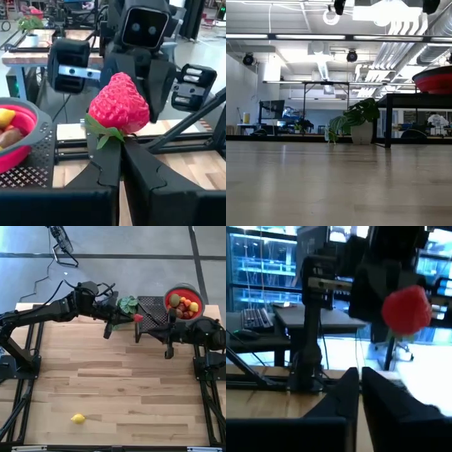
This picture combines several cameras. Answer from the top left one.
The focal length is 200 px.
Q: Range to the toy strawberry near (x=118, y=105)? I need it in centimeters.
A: 10.1cm.
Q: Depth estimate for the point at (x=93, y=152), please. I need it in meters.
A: The camera is 0.615m from the point at (x=93, y=152).
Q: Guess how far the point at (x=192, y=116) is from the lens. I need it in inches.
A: It's about 23.9in away.
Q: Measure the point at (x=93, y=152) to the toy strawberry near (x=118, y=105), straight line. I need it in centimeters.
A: It comes to 53.2cm.
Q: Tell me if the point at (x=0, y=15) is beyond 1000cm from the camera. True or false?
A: false
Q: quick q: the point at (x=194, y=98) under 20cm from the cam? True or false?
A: false
